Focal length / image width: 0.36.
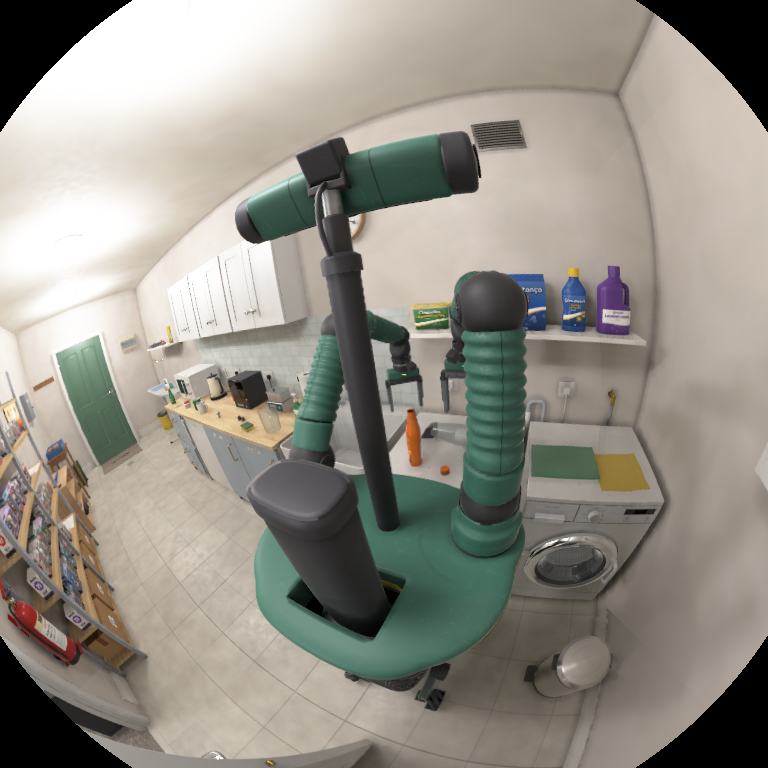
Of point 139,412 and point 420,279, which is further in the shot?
point 139,412

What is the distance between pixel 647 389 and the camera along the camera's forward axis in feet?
3.04

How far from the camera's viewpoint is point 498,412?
12.98 inches

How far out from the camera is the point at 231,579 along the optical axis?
4.519ft

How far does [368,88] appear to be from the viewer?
72.7 cm

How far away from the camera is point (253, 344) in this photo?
6.906ft

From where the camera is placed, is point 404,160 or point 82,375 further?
point 82,375

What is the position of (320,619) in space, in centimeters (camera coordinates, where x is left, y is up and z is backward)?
(10.5, -39.1, -33.4)

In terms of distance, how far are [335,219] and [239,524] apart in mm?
2395

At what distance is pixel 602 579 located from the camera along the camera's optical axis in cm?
74.7

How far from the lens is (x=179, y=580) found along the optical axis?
1.28 metres

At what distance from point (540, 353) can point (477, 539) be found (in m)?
1.07

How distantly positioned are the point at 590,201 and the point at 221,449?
2745 mm

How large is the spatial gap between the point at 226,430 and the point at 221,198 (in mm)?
1815

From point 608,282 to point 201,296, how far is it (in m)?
2.69

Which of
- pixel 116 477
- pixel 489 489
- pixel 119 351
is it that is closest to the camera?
pixel 489 489

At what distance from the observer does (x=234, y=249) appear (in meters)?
1.52

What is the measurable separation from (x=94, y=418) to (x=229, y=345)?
3.41m

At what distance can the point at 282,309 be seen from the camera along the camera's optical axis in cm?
152.2

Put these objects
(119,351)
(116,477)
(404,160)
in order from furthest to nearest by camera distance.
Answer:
(119,351)
(116,477)
(404,160)

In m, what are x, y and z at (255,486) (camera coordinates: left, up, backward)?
(0.156, -0.125, -0.296)

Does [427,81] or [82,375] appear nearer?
[427,81]

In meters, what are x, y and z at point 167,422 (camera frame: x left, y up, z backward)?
(3.765, -0.670, -3.754)
